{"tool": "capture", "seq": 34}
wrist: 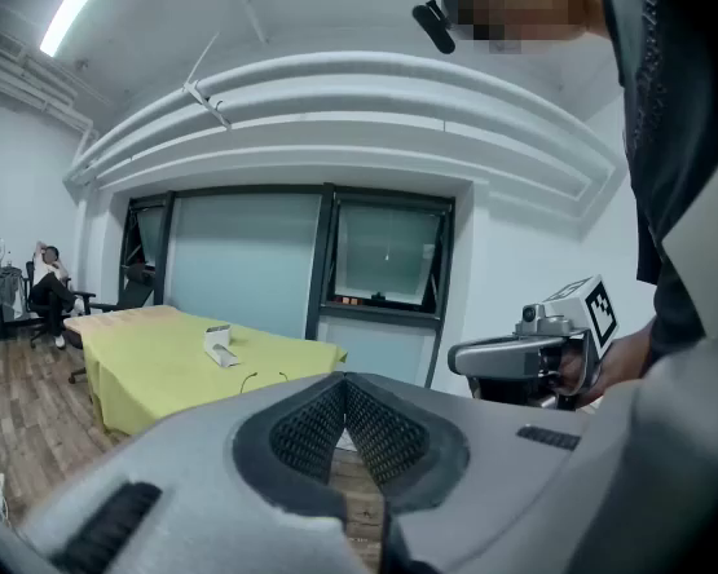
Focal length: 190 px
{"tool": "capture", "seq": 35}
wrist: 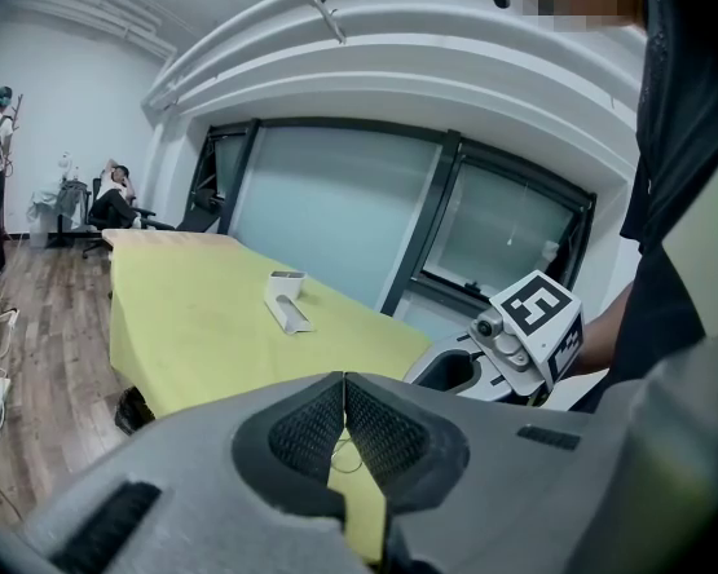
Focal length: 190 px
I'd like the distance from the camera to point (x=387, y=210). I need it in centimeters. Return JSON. {"estimate_cm": 115.4}
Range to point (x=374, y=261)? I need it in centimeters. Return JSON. {"estimate_cm": 122.5}
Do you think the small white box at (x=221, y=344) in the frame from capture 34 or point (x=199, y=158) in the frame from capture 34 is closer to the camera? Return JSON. {"estimate": "small white box at (x=221, y=344) in the frame from capture 34"}
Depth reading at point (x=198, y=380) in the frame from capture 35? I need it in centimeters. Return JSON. {"estimate_cm": 23.9}
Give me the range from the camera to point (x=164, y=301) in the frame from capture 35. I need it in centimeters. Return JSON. {"estimate_cm": 34.4}
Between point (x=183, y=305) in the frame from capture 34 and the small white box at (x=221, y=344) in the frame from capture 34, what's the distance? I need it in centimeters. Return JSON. {"estimate_cm": 132.3}
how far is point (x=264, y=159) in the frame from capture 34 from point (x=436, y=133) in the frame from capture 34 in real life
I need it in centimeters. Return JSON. {"estimate_cm": 106.1}
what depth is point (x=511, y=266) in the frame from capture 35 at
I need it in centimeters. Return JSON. {"estimate_cm": 108.4}
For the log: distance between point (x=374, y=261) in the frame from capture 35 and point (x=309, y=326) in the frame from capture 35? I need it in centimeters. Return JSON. {"estimate_cm": 78.0}
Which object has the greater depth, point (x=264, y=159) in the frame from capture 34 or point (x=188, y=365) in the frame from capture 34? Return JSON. {"estimate": "point (x=264, y=159) in the frame from capture 34"}
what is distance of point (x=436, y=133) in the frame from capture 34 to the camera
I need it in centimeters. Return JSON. {"estimate_cm": 85.7}
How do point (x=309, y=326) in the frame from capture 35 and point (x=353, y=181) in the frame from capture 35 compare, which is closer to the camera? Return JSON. {"estimate": "point (x=309, y=326) in the frame from capture 35"}
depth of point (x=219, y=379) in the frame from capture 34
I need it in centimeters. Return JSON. {"estimate_cm": 53.6}
